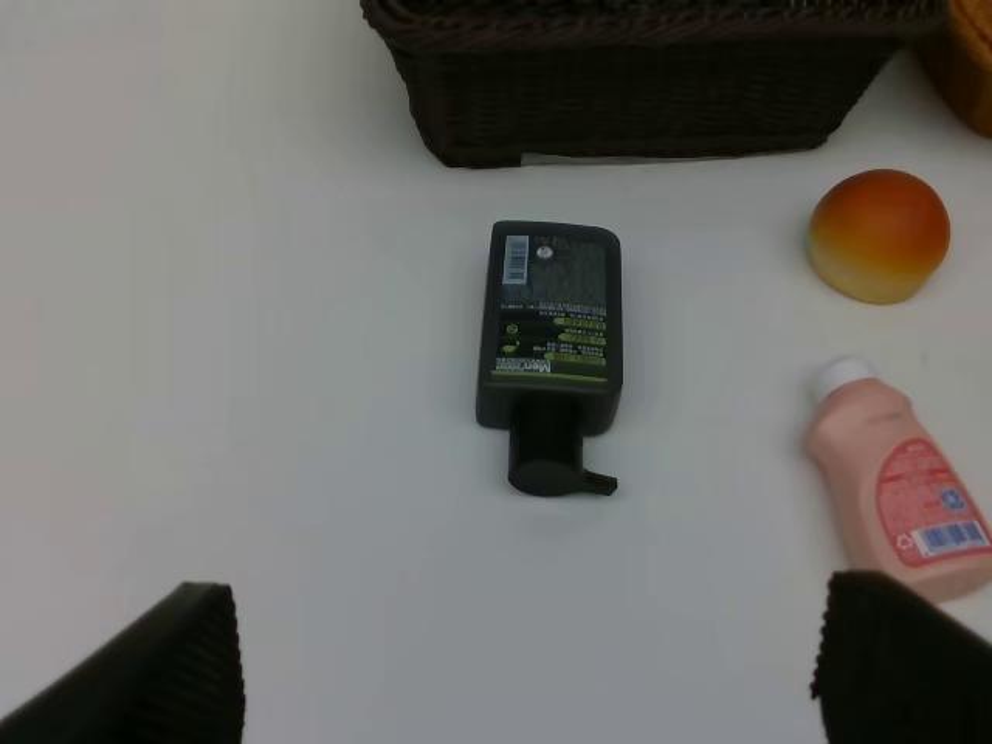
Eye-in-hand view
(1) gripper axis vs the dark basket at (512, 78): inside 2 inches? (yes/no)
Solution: yes
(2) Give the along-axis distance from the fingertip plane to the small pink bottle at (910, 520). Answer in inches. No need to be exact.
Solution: Something like 9 inches.
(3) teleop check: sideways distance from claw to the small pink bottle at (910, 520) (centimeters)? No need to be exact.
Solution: 16 centimeters right, roughly.
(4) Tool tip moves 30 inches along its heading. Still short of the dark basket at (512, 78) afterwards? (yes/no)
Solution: no
